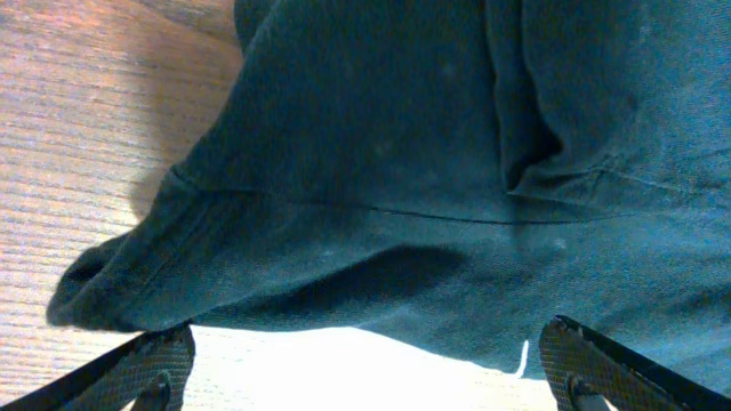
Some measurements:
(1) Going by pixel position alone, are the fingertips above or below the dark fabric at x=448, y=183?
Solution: below
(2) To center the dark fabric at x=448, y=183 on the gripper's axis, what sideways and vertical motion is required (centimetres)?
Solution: right 2.5, then up 2.9
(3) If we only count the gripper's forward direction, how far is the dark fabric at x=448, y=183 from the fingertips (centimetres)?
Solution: 3.3
